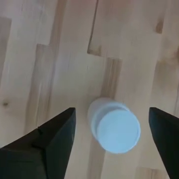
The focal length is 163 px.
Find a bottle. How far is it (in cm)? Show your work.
Pixel: (114, 126)
Edge pixels: (95, 139), (130, 110)
Apparent span = √((130 - 95)² + (139 - 110)²) = 45 px
True span ≈ 3.5 cm
Distance from the camera = focal length × true span / apparent span = 163 × 3.5 / 45 = 12.7 cm
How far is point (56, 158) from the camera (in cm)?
7.0
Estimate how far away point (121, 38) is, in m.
0.194
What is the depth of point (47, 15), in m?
0.181
